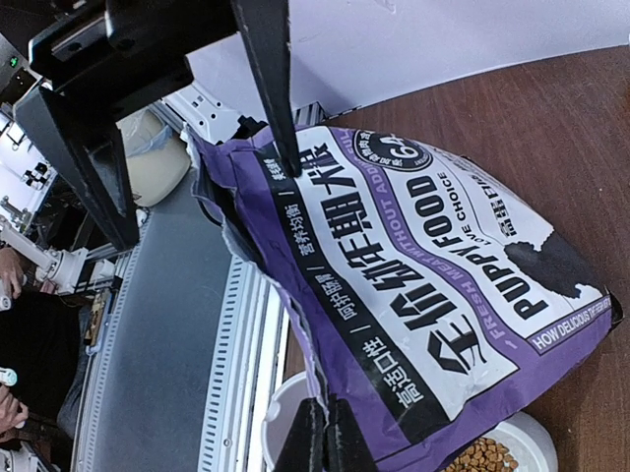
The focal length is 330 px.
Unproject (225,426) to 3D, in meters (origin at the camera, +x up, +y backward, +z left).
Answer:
(-0.257, -0.383, 0.125)

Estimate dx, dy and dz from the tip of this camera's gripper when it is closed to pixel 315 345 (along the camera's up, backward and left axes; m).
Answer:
(0.011, -0.034, 0.003)

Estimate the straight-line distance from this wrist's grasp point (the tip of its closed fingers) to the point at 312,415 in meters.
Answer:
0.014

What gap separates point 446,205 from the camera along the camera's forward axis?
0.707ft

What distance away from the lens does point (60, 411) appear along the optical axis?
2.272 ft

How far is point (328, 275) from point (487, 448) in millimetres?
233

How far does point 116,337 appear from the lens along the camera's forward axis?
604 mm

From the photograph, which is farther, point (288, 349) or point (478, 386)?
point (288, 349)

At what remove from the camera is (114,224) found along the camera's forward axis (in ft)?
0.382

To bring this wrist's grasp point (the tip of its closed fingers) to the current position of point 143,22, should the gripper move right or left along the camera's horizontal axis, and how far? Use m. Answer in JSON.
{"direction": "left", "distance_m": 0.066}

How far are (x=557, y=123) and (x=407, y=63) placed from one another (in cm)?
29.9

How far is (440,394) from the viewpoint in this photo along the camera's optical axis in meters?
0.111

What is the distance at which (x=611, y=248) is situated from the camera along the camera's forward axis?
26.0 centimetres

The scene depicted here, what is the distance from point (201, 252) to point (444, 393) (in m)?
0.546

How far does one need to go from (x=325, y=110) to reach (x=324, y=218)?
53.0 centimetres

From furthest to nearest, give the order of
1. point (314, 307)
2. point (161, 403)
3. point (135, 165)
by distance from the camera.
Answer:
point (135, 165) → point (161, 403) → point (314, 307)

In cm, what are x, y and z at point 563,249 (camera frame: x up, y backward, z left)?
(-1.1, -19.9, -17.7)

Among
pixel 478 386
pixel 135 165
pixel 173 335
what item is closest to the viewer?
pixel 478 386

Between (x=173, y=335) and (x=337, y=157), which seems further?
(x=173, y=335)

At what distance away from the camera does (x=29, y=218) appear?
93.63 inches

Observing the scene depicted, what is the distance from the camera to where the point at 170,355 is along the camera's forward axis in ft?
1.631

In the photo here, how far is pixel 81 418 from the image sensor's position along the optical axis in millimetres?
546

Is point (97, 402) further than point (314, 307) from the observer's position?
Yes

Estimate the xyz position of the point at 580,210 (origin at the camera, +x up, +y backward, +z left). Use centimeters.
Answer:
(2.6, -29.8, -29.4)

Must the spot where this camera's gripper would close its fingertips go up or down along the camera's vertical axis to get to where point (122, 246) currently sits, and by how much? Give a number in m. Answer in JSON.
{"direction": "up", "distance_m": 0.049}

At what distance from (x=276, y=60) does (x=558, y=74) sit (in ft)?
1.712

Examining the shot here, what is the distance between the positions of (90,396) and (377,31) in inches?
37.18
